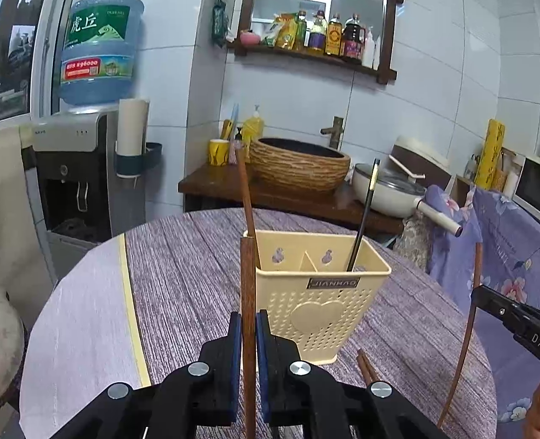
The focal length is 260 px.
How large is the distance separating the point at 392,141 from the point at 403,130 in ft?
0.29

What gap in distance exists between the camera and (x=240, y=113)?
1.16 meters

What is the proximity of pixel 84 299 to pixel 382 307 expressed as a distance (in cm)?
49.3

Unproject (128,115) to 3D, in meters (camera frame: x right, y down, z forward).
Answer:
(-0.375, -0.297, 0.600)

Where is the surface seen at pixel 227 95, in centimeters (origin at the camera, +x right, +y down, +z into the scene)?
(-18.7, -59.1, 113.0)

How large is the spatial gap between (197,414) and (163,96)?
36.73 inches

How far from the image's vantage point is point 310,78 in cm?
107.2

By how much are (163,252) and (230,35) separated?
0.85 meters

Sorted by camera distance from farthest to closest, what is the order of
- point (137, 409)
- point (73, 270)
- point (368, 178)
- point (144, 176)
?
point (144, 176)
point (368, 178)
point (73, 270)
point (137, 409)

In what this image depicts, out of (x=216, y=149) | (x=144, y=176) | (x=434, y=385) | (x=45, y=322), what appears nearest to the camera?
(x=45, y=322)

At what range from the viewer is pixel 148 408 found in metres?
0.06

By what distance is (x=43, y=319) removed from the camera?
24.4 centimetres

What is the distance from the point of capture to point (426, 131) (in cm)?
109.7

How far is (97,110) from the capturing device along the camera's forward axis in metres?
0.59

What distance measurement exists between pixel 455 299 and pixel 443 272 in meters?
0.15

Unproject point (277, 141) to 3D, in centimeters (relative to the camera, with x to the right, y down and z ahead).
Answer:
(3.4, -33.6, 109.5)

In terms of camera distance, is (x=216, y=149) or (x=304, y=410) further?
(x=216, y=149)

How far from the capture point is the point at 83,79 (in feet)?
1.75

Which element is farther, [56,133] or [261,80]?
[261,80]

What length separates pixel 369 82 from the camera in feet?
3.44

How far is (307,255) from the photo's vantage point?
281 mm

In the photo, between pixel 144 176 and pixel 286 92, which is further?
pixel 286 92

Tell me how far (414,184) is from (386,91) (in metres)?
0.53
